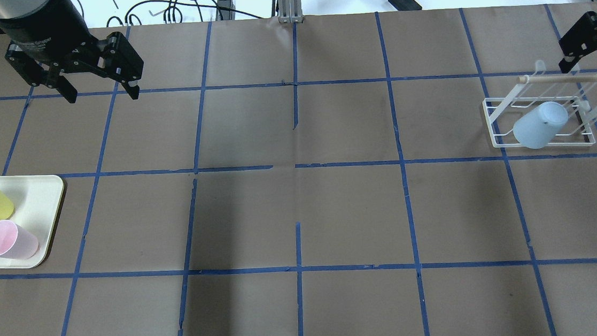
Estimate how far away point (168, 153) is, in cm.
91.6
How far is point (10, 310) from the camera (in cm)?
78.3
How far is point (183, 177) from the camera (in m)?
0.893
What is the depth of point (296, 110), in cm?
94.8
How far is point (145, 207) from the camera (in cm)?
86.2
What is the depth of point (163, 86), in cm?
99.7
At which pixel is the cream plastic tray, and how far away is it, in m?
(36, 199), 0.878 m
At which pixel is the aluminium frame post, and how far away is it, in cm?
(289, 3), 100.2 cm
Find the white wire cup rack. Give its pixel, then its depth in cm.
(551, 109), 72.9 cm
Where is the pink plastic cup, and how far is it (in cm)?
(6, 239), 80.7 cm
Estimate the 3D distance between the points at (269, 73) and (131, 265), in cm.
58.0
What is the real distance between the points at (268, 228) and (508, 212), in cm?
52.3
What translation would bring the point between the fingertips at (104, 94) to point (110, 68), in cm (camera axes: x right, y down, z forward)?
3.9, -2.0, -6.2
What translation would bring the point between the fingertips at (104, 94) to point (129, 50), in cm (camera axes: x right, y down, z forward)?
6.6, -4.0, -7.1
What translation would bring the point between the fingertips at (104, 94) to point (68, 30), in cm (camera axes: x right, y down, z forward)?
2.6, -4.1, -13.1
